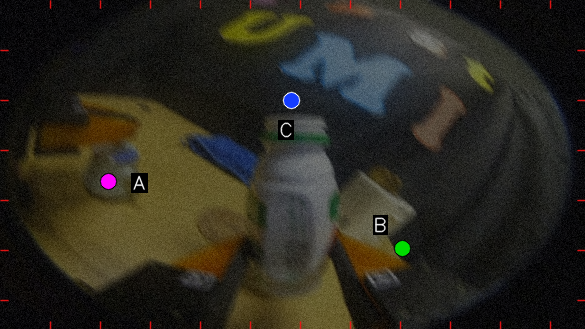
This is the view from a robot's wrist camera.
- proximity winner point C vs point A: point A
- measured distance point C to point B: 0.694 metres
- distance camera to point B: 0.560 metres
